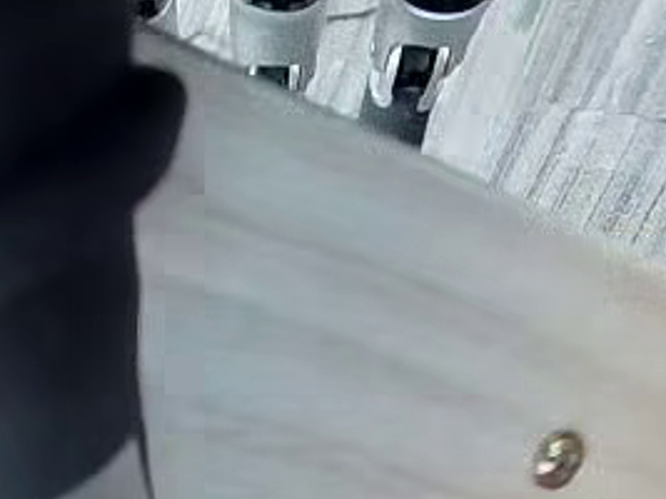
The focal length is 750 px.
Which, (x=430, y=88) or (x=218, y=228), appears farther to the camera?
(x=430, y=88)

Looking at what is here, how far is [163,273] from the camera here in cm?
8.0

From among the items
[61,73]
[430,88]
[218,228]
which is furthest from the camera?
[430,88]

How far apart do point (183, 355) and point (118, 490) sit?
27mm

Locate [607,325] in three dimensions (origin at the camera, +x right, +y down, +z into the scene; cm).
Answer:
(3.5, 1.1, 10.7)

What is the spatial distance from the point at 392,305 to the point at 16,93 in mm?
57

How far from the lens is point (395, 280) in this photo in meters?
0.09

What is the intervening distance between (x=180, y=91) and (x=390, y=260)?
37 mm

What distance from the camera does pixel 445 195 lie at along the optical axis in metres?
0.09

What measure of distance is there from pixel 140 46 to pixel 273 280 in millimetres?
29

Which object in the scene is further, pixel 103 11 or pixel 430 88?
pixel 430 88

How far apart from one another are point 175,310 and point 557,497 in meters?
0.06

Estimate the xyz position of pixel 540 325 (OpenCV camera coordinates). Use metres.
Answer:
(0.026, 0.010, 0.103)

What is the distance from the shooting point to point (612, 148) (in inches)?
34.83

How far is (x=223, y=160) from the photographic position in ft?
0.26

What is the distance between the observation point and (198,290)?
0.274 ft

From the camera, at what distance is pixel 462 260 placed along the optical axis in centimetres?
9.5

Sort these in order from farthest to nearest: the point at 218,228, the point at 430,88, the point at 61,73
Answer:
1. the point at 430,88
2. the point at 218,228
3. the point at 61,73

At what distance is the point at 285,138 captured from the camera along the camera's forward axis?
8.2 cm

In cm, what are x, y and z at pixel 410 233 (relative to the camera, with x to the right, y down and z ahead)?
(0.8, -0.2, 9.1)

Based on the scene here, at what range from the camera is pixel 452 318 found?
97 millimetres
